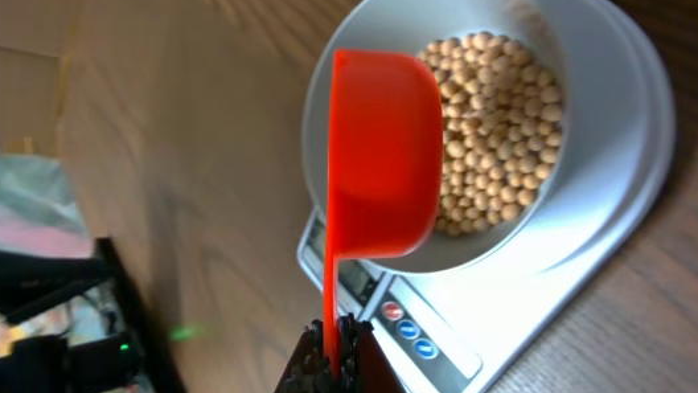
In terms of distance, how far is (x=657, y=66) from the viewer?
0.563 ft

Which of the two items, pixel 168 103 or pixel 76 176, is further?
pixel 76 176

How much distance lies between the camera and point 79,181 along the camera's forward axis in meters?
0.723

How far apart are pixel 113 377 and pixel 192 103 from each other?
33.0 centimetres

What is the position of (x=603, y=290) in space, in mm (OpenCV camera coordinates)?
(116, 43, 200)

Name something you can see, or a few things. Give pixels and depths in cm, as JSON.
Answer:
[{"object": "beans", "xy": [495, 125], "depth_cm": 18.4}, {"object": "bowl", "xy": [369, 39], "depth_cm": 19.8}, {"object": "scoop", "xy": [382, 151], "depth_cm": 10.1}]

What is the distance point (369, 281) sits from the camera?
26.6cm

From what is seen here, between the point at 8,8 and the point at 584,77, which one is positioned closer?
the point at 584,77

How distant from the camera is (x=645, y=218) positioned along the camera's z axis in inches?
7.46

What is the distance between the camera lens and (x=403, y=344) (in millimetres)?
251

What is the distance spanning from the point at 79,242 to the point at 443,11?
1105 mm

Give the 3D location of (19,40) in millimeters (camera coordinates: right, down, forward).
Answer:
(-565, -268, 705)

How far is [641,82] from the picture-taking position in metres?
0.162

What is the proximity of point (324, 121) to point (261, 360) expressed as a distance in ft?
0.823

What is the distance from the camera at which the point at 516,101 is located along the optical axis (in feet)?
0.591

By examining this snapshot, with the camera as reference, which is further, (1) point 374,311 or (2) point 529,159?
(1) point 374,311

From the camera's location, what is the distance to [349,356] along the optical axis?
76mm

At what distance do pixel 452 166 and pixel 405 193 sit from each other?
0.097 m
